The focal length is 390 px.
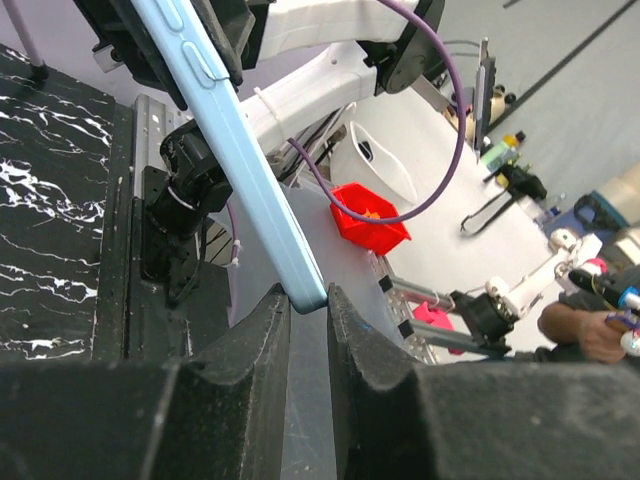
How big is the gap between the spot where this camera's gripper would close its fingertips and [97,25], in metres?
0.145

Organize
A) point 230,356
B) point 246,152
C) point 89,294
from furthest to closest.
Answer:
point 89,294, point 246,152, point 230,356

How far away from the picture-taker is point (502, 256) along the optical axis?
2.197m

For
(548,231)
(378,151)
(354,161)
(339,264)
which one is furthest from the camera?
(548,231)

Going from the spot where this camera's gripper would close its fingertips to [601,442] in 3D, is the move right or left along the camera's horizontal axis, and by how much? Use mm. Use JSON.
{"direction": "right", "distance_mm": 24}

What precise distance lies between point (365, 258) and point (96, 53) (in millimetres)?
716

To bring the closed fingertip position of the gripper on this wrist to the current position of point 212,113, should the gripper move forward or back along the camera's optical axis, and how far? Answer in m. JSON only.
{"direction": "back", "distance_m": 0.049}

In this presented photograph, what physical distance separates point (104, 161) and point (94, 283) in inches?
7.78

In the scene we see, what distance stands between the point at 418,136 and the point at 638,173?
1283mm

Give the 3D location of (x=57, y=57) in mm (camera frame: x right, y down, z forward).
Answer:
(-375, -273, 568)

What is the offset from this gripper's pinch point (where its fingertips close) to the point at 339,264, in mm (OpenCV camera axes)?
(54, 23, 609)

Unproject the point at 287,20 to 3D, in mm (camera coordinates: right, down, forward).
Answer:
(-20, -179, 313)

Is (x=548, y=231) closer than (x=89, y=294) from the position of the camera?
No

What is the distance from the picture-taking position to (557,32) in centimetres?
256.7

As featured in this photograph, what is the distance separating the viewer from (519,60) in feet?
8.829

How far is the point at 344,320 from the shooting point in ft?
0.334

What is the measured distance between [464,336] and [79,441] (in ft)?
3.096

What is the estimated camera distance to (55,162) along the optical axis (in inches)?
18.06

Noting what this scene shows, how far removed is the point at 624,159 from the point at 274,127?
8.187 ft

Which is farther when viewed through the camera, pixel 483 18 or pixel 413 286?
pixel 483 18

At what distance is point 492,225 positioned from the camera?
228.0 cm

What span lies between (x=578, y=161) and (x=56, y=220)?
106.07 inches

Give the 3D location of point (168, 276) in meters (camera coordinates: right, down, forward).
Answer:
(-0.168, 0.039, 0.456)

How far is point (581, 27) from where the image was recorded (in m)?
2.480

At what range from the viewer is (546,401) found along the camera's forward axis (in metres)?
0.032

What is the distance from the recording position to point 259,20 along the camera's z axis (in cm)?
29.1

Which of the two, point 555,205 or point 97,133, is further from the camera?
point 555,205
